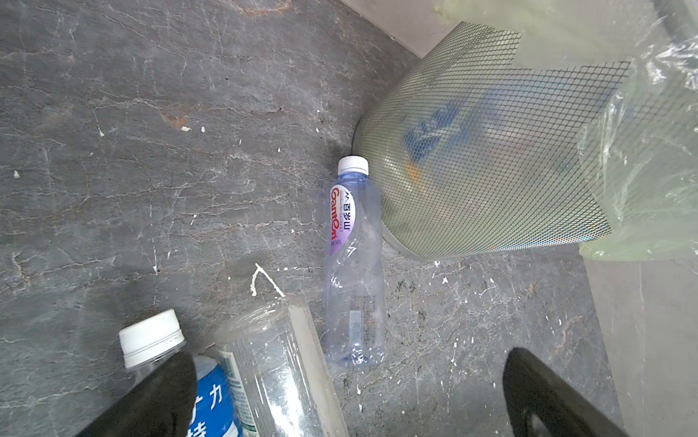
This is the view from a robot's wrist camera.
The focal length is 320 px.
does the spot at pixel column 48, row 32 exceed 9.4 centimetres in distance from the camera yes
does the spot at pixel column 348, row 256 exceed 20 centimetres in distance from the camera yes
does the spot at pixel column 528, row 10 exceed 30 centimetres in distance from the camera no
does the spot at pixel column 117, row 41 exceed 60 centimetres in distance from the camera no
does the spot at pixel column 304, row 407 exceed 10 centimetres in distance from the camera yes
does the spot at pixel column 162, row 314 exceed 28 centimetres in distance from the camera no
